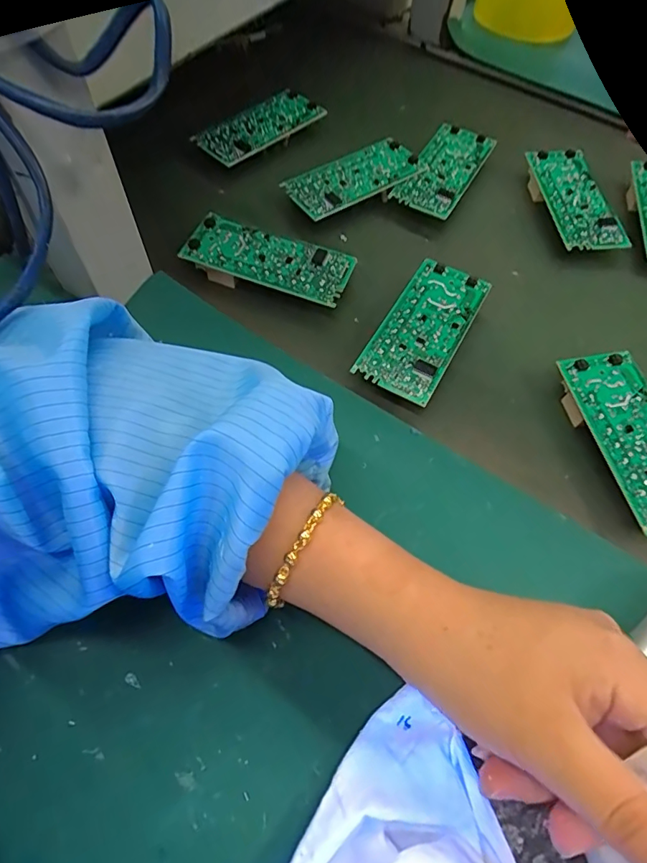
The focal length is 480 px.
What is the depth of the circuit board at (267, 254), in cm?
32.4
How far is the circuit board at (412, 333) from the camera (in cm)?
30.5
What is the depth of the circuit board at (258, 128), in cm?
39.3
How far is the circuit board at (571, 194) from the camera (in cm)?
37.6
